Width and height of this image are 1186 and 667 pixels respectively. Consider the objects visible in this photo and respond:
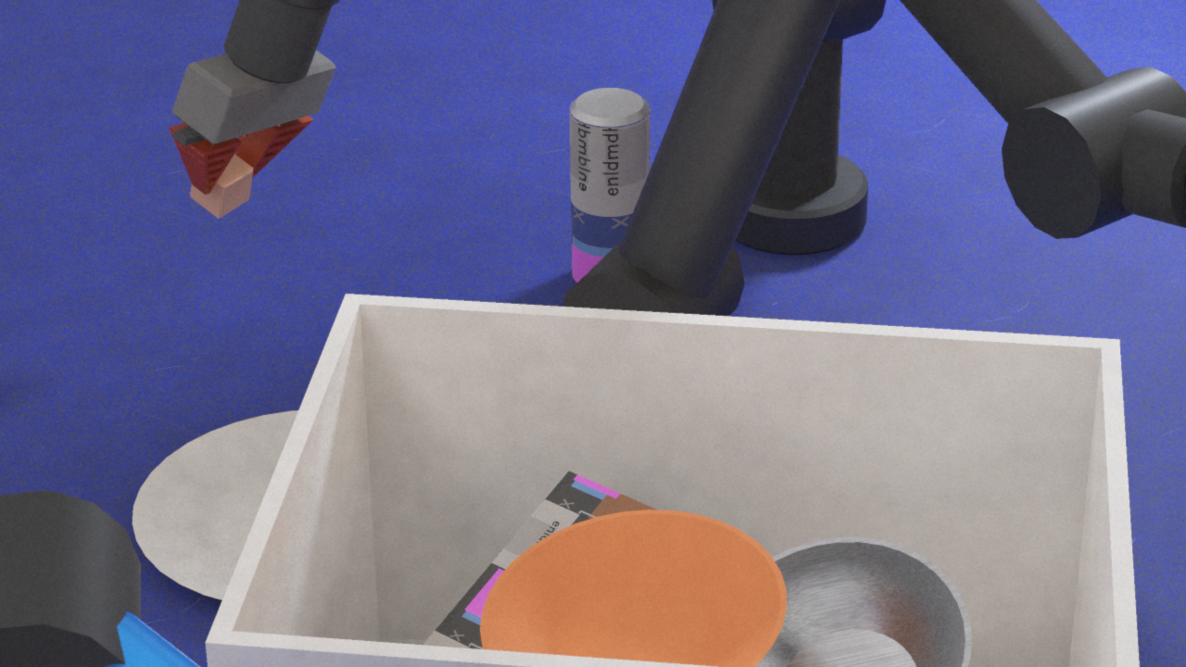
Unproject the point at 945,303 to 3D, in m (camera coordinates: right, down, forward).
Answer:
(0.237, -0.020, 1.885)

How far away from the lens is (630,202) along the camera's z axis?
186.0 centimetres

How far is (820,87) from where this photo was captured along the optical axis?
1.90 m

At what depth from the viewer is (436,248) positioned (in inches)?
76.93

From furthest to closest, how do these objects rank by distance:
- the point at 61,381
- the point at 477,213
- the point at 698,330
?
the point at 477,213 > the point at 61,381 > the point at 698,330

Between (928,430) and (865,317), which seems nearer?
(928,430)

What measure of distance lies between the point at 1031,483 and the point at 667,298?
279 millimetres

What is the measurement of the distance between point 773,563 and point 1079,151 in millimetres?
411

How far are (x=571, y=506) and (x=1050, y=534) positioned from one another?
257 millimetres

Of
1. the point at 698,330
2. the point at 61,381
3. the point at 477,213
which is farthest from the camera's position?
the point at 477,213

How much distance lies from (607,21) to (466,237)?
0.37 metres

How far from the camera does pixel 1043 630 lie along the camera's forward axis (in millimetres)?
1510

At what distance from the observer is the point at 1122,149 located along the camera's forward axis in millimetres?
1611

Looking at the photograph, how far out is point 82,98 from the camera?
215.9 centimetres

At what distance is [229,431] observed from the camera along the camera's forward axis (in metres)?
1.73

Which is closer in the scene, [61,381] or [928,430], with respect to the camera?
[928,430]

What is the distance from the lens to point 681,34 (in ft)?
7.38

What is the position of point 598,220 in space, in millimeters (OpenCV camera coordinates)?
(3, -76, 1864)

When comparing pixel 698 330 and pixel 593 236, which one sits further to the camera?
pixel 593 236

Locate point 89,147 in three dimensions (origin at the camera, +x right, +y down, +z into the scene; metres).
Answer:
(-0.375, -0.139, 2.089)

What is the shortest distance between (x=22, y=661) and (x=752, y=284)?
3.437 feet

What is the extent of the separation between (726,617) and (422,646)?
17.2 centimetres

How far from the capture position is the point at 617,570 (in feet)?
4.42
